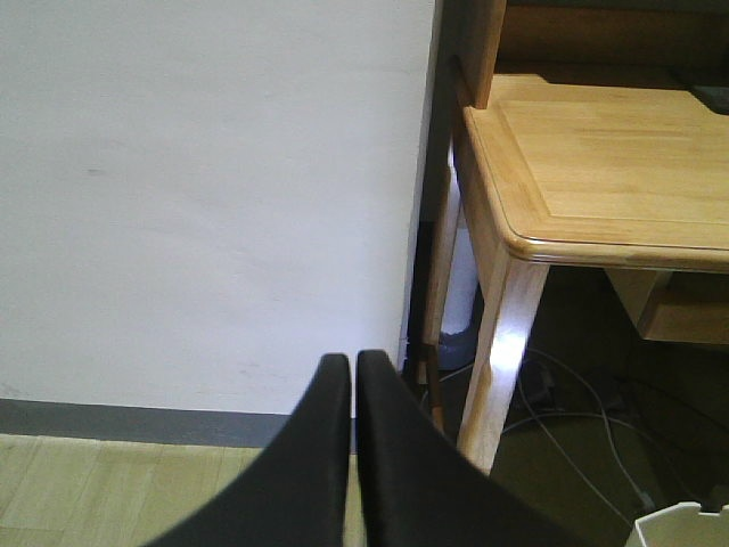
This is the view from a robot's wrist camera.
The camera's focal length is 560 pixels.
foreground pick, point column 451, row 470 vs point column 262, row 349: Point column 451, row 470.
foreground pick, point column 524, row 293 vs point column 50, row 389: Point column 524, row 293.
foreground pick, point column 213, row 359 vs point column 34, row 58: Point column 34, row 58.
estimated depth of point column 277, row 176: 0.79 metres.
